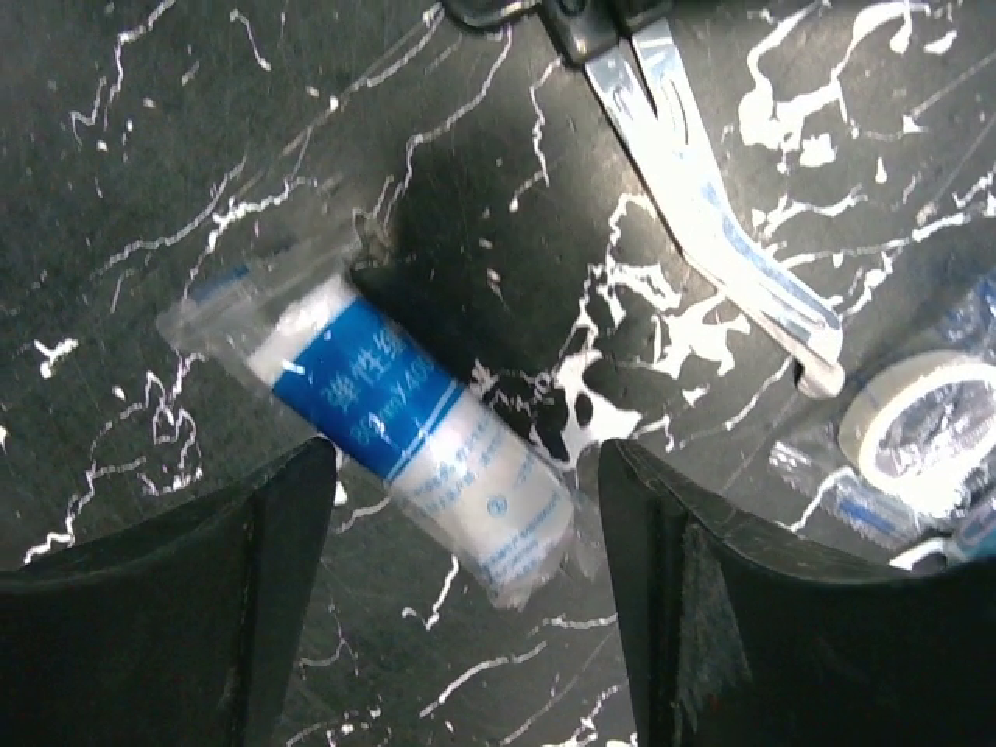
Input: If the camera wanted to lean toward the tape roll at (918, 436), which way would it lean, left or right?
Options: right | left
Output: right
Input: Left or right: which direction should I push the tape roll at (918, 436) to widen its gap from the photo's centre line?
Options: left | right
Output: right
